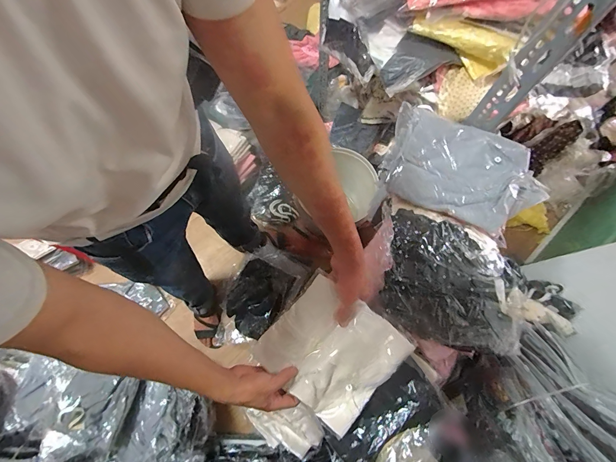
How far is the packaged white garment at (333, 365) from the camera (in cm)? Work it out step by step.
Edge pixels: (282, 314), (372, 395)
Physical size ≈ 22.1 cm
Size in the image = √((372 − 282)² + (395 − 314)²) = 121 px
Focal length ≈ 310 px
Distance = focal length × physical size ÷ size in the image = 310 × 22.1 ÷ 121 = 56.6 cm
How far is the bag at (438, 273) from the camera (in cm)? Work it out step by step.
Edge pixels: (373, 304), (520, 334)
Physical size ≈ 29.7 cm
Size in the image = √((520 − 373)² + (334 − 304)²) = 150 px
Distance = focal length × physical size ÷ size in the image = 310 × 29.7 ÷ 150 = 61.4 cm
